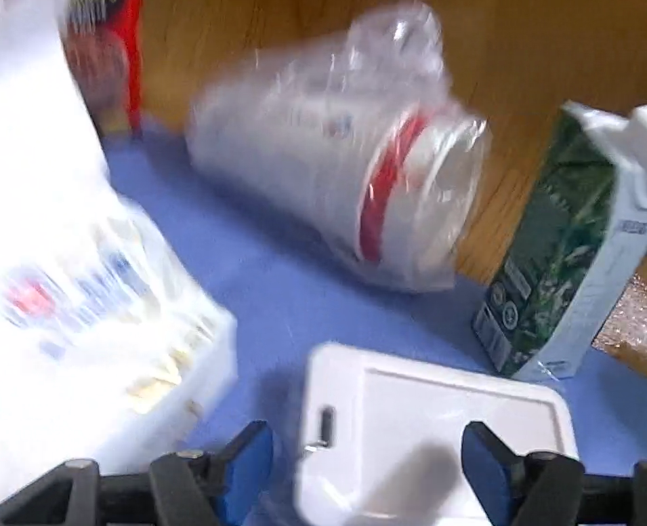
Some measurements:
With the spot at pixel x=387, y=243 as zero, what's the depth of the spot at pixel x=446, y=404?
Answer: Roughly -2.4 inches.
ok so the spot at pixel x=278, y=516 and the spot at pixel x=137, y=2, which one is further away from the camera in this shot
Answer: The spot at pixel x=137, y=2.
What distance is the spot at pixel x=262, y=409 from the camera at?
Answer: Roughly 7.5 inches.
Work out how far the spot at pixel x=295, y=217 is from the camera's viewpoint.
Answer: Roughly 10.6 inches.
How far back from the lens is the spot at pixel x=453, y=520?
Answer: Roughly 5.6 inches.
